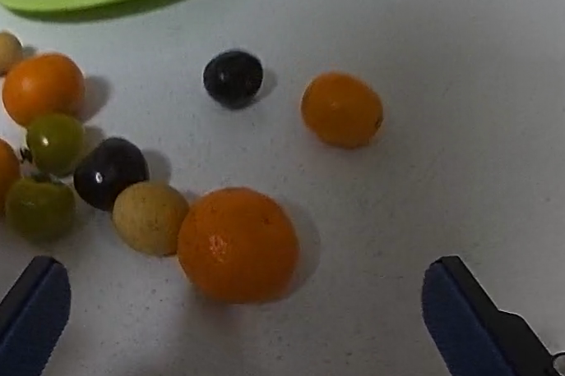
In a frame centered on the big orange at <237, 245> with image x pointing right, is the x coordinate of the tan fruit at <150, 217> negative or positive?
negative
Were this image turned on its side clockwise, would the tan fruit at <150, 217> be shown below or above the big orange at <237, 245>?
above
